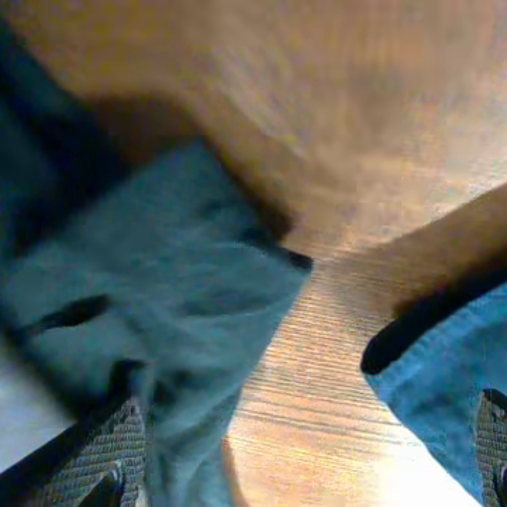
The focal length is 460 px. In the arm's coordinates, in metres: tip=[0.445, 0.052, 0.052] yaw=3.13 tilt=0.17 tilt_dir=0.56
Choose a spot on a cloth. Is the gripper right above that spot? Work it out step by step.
Cloth: at (52, 227)
Going straight down, the gripper lands at: (337, 268)
Error right in the picture ≈ -0.073 m
Error up in the picture ≈ 0.022 m
Picture right, in the arm's axes = (cos(yaw), sin(yaw)) = (cos(3.13), sin(3.13)) = (-1.000, 0.012)
Picture up, in the arm's axes = (-sin(yaw), cos(yaw)) = (-0.012, -1.000)
Move = error right · picture right + error up · picture up = -0.073 · (-1.000, 0.012) + 0.022 · (-0.012, -1.000) = (0.073, -0.023) m
Target = tip + move = (0.445, 0.052) + (0.073, -0.023) = (0.518, 0.029) m
Distance to move = √(0.073² + (-0.023)²) = 0.077 m
Lined up (within 0.02 m)? 0.077 ≥ 0.02, so no
